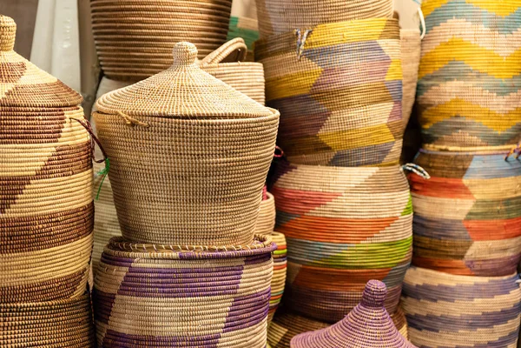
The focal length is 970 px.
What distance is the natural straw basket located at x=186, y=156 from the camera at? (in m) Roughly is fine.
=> 2.0
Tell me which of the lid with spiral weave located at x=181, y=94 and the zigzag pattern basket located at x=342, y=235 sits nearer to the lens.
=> lid with spiral weave
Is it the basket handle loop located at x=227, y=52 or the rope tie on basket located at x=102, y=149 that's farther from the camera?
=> basket handle loop
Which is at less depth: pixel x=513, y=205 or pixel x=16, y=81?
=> pixel x=16, y=81
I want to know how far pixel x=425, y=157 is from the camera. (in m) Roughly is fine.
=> 3.0
